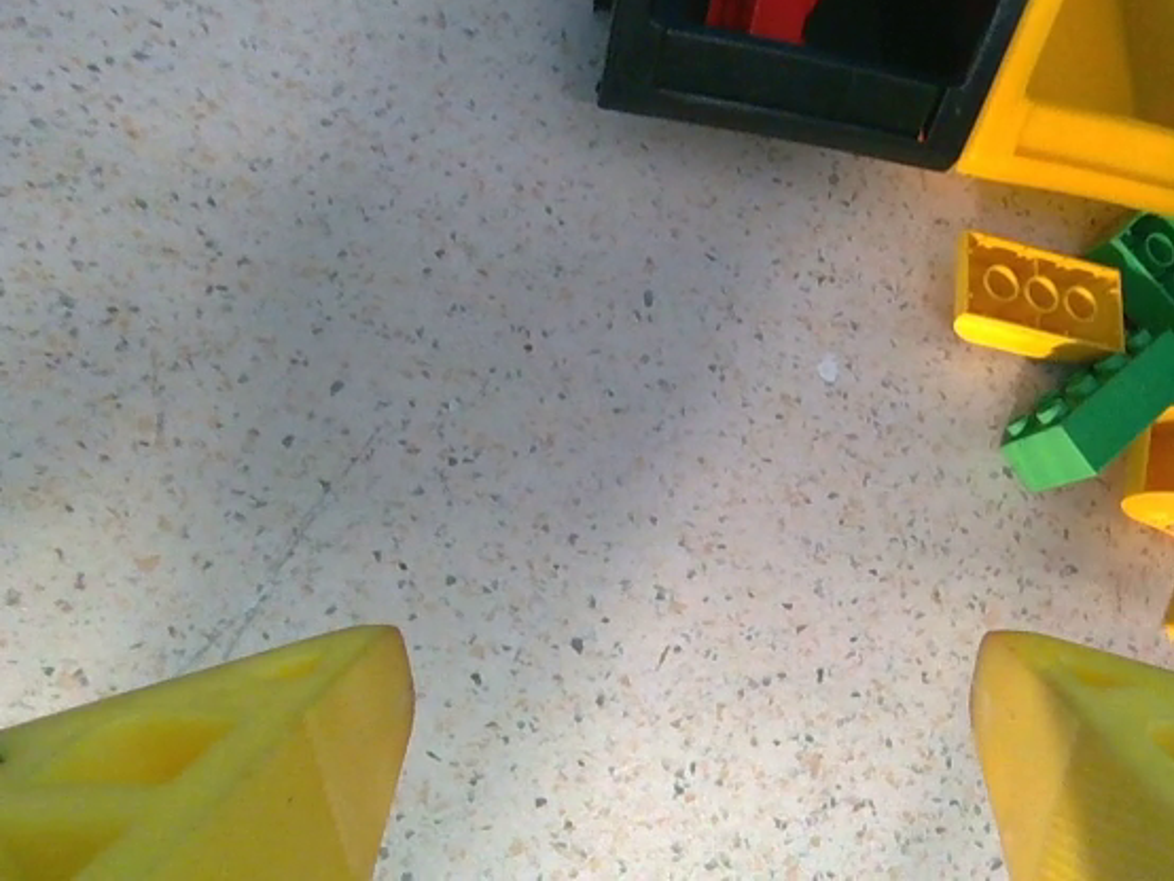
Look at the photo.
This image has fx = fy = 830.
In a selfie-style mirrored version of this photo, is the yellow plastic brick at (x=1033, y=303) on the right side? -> No.
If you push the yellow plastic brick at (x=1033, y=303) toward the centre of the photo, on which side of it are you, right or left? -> Right.
